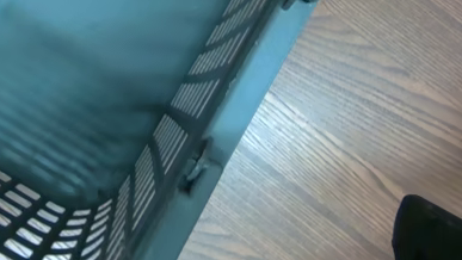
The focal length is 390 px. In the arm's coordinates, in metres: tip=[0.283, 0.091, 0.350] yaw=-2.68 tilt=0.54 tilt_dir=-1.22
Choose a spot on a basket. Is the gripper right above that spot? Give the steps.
Basket: pixel (48, 29)
Going straight down, the gripper lands at: (167, 155)
Error right in the image ≈ -0.129 m
Error up in the image ≈ 0.119 m
Image right, in the arm's axes = (cos(yaw), sin(yaw)) = (cos(-2.68), sin(-2.68)) = (-0.895, -0.445)
Image up, in the arm's axes = (-sin(yaw), cos(yaw)) = (0.445, -0.895)
Move = error right · image right + error up · image up = -0.129 · (-0.895, -0.445) + 0.119 · (0.445, -0.895) = (0.168, -0.049) m
Target = tip + move = (0.283, 0.091) + (0.168, -0.049) = (0.451, 0.042) m
Length of the move = √(0.168² + (-0.049)²) = 0.175 m
Lined up (within 0.02 m)? 0.175 ≥ 0.02, so no
